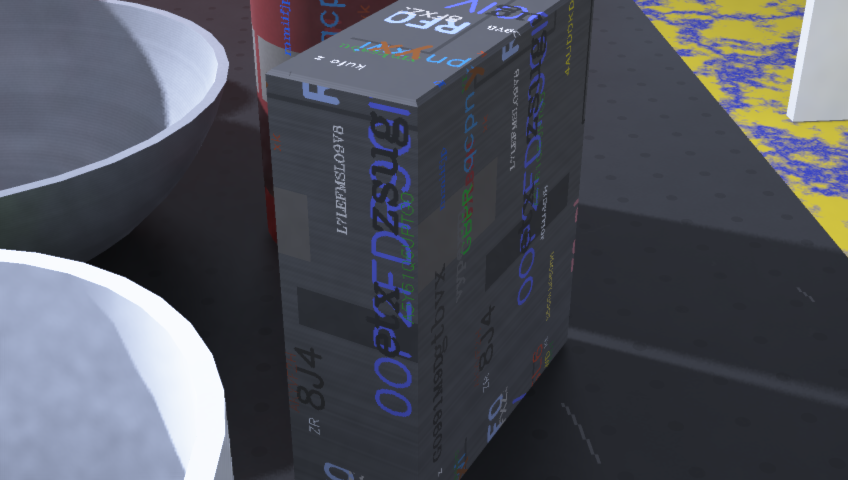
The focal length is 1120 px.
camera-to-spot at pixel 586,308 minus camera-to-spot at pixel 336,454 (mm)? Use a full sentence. From the camera, the spot at pixel 586,308 is more distant than the spot at pixel 336,454 by 69 mm.
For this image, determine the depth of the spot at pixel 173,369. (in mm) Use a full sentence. The spot at pixel 173,369 lies at roughly 138 mm from the camera.
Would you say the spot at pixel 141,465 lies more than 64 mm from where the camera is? yes
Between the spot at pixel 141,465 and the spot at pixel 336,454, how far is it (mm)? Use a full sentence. The distance from the spot at pixel 336,454 to the spot at pixel 141,465 is 65 mm.
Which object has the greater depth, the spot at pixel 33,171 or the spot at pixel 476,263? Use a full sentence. Comparing how far the spot at pixel 33,171 and the spot at pixel 476,263 are from the camera, the farther is the spot at pixel 33,171.
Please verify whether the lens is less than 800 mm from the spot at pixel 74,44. yes
